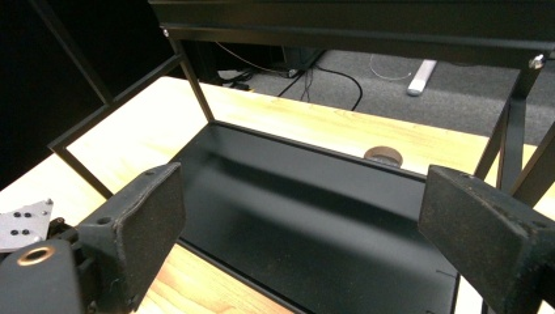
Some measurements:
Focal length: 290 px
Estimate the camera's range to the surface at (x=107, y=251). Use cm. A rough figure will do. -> 6 centimeters
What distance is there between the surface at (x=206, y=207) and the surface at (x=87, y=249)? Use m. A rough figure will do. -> 0.29 meters
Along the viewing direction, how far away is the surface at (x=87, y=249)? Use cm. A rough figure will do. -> 6 centimeters
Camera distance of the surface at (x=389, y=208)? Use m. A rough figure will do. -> 0.31 meters
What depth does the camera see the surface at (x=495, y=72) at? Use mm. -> 1633 millimeters
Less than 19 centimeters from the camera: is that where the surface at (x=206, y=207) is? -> Nope
